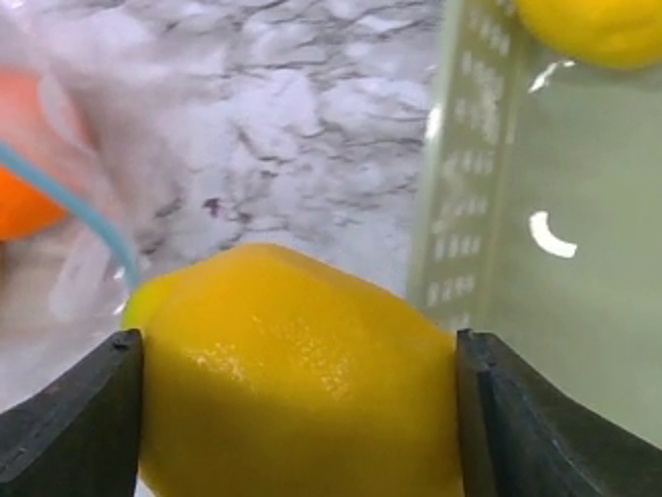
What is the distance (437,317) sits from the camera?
0.883ft

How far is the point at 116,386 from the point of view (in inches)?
4.65

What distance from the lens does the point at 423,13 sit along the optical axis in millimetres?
326

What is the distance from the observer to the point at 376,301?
140mm

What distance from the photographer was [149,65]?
0.37 metres

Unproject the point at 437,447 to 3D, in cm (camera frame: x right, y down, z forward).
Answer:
(1.8, 3.4, 13.5)

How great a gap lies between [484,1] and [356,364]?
0.536 feet

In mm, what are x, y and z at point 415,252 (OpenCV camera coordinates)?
(26, 1, 245)

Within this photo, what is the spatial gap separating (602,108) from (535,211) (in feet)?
0.15

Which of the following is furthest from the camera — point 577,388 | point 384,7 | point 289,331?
point 384,7

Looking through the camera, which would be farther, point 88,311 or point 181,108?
point 88,311

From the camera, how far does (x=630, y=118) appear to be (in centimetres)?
29.8

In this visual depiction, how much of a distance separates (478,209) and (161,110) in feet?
0.54

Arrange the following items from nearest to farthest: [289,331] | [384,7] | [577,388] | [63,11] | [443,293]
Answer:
[289,331] < [443,293] < [577,388] < [384,7] < [63,11]

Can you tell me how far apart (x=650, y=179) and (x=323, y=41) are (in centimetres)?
14.6

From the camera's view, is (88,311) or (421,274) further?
(88,311)

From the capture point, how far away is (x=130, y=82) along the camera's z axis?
37.8 centimetres

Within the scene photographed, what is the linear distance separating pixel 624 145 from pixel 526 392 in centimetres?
22.0

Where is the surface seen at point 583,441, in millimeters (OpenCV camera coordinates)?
(29, 22, 90)

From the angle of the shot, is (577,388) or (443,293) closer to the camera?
(443,293)

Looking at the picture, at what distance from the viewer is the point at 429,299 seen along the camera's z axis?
0.846 ft

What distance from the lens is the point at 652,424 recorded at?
0.30 metres

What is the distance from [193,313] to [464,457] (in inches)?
2.03
